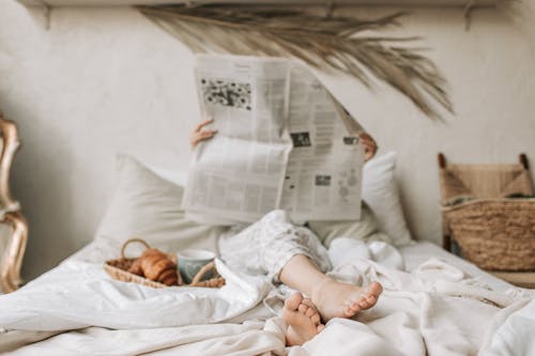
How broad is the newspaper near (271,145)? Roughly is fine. 0.7 m.
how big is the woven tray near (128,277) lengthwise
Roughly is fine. 0.3 m.
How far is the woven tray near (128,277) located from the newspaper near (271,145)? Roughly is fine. 0.7 m.
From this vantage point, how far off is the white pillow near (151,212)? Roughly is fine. 2.5 m.
